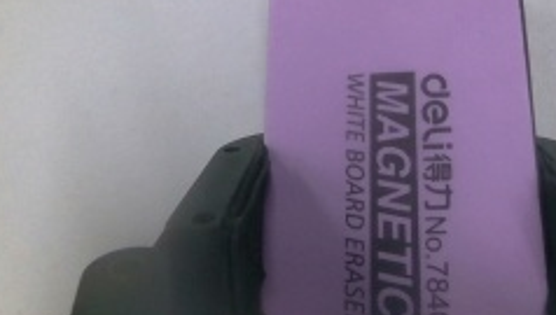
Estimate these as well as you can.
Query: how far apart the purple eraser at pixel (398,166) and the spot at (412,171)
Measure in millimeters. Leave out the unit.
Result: 2
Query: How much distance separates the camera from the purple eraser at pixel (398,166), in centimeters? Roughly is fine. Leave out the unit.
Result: 8
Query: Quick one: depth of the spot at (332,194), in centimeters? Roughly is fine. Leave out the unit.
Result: 8
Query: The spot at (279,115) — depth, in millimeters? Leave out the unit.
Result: 88
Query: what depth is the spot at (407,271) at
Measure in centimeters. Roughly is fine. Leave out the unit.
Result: 7
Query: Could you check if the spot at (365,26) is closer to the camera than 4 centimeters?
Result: No.
